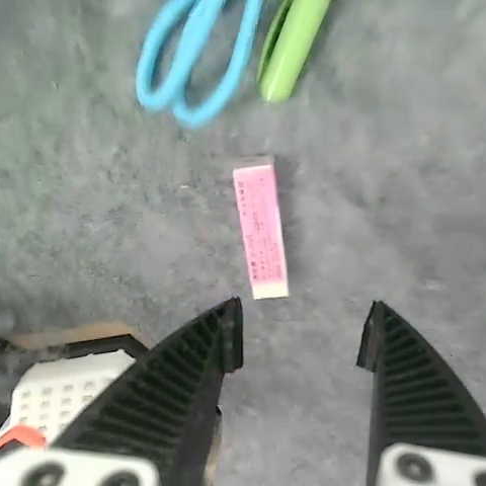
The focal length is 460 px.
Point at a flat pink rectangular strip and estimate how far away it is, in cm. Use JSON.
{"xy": [260, 231], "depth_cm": 18.5}
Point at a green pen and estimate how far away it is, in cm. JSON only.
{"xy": [293, 42], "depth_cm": 15.8}
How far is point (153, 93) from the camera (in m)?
0.17
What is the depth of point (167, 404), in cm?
8.9
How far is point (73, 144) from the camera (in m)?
0.18
